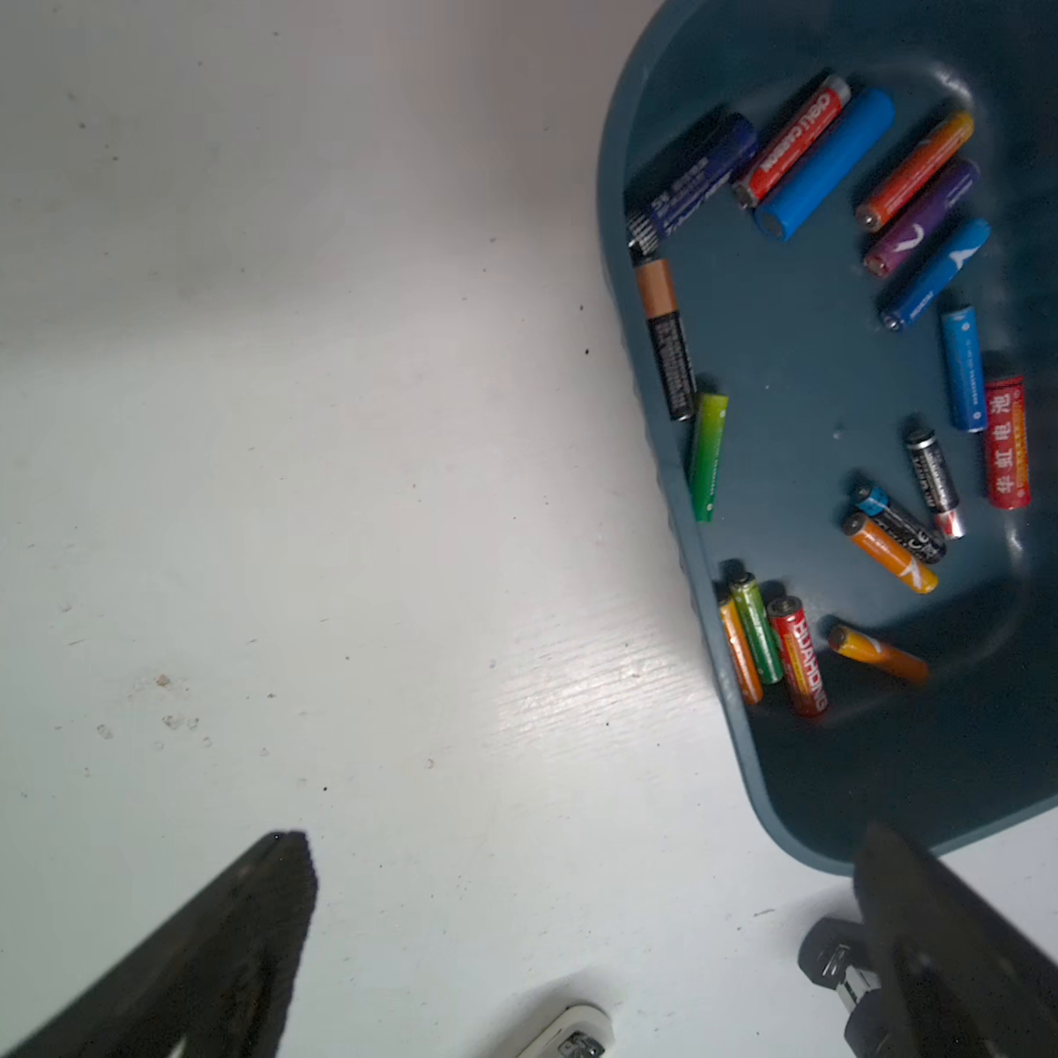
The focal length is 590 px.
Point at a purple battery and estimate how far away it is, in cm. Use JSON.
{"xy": [925, 214], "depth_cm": 19.9}
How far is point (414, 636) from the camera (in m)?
0.218
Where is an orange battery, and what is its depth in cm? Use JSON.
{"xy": [866, 534], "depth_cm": 22.4}
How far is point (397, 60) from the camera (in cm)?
17.5
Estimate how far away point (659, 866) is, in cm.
26.0
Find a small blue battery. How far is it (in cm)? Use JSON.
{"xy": [848, 141], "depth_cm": 18.7}
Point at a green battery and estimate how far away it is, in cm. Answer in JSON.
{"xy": [766, 648], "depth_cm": 23.0}
